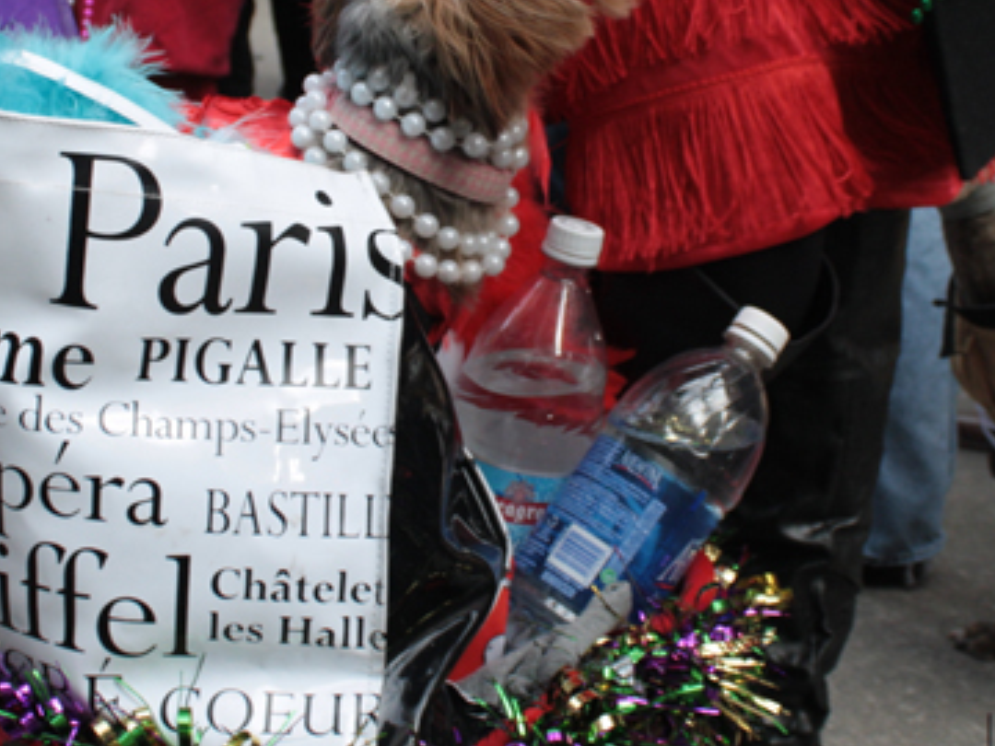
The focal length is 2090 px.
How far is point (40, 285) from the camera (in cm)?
76.2
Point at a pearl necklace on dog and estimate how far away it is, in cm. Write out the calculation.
Pixel: (418, 167)
Opposite edges: (310, 75), (509, 244)
Size in pixels = √((509 - 310)² + (244 - 75)²) = 261 px
True size ≈ 10.2 cm
Depth = focal length × true size / size in pixels = 2090 × 10.2 / 261 = 81.7 cm
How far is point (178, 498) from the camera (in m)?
0.761
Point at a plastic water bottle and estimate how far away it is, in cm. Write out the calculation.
Pixel: (639, 501)
Opposite edges: (504, 686), (772, 319)
Size in pixels = √((772 - 504)² + (686 - 319)²) = 454 px
True size ≈ 19.0 cm
Depth = focal length × true size / size in pixels = 2090 × 19.0 / 454 = 87.5 cm
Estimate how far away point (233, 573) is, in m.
0.764
